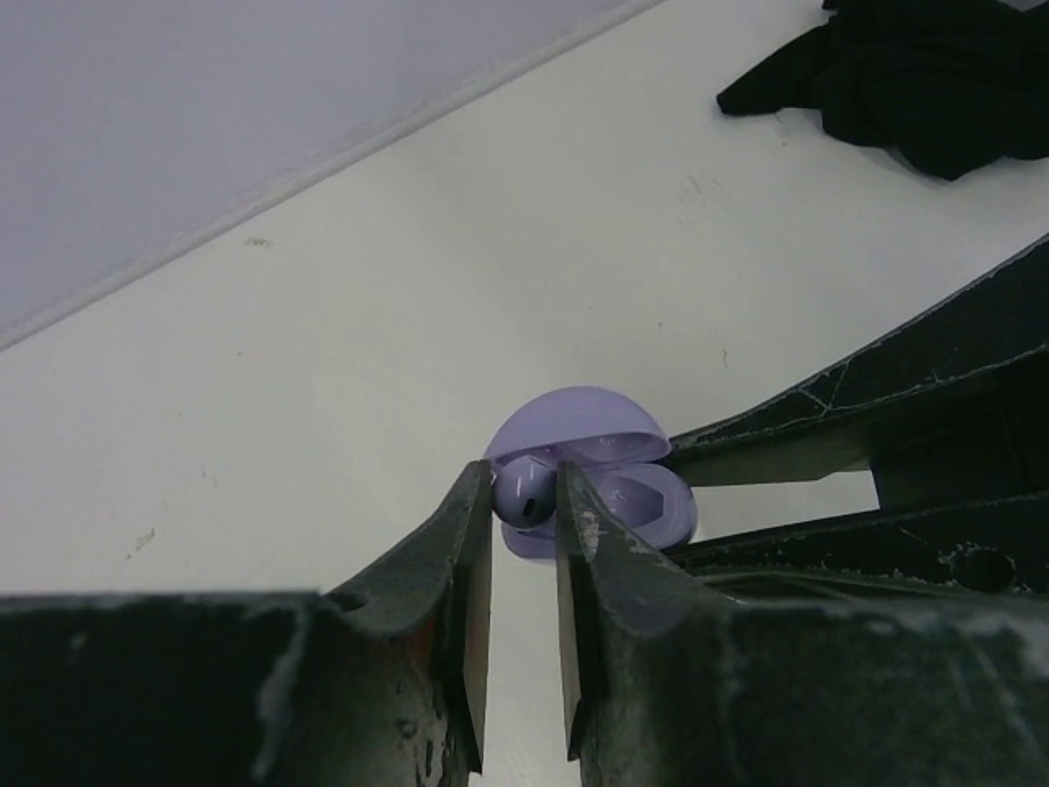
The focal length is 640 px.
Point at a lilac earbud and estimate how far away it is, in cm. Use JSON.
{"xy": [526, 484], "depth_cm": 14.6}
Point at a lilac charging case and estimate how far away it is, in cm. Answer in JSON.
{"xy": [592, 427], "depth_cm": 14.8}
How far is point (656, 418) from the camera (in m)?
0.490
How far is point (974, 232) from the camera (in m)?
0.522
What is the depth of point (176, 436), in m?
0.541
